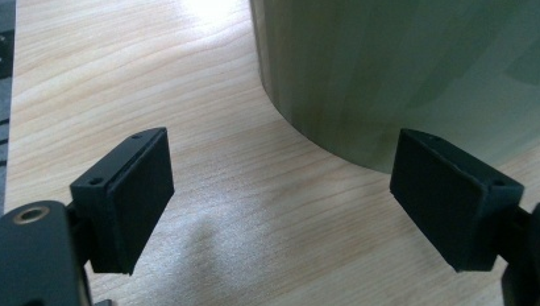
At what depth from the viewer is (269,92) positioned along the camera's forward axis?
15.3 centimetres

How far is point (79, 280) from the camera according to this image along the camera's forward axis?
0.161ft

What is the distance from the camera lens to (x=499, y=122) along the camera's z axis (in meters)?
0.100

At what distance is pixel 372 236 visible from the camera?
0.389 feet

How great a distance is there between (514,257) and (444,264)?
51 mm

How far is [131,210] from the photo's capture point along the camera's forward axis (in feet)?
0.243

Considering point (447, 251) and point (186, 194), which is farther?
point (186, 194)

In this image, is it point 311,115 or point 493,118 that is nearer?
point 493,118

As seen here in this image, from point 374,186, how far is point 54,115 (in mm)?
169

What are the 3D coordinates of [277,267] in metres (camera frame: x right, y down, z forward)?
(0.003, 0.045, 0.112)

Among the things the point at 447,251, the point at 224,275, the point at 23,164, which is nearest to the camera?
the point at 447,251

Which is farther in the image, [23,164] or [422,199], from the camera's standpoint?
[23,164]

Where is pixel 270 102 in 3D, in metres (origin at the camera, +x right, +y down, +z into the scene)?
(0.000, -0.028, 0.155)

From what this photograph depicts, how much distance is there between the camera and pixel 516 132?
0.106m

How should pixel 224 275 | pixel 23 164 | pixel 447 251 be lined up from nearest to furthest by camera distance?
pixel 447 251 → pixel 224 275 → pixel 23 164

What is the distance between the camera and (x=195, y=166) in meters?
0.135

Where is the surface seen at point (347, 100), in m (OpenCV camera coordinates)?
(0.030, -0.020, 0.110)

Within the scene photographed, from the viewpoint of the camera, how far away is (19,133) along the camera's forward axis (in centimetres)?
14.6

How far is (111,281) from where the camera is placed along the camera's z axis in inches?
4.31

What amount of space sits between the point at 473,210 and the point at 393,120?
1.42 inches

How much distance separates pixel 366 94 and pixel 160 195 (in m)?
0.080

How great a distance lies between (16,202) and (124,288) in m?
0.068
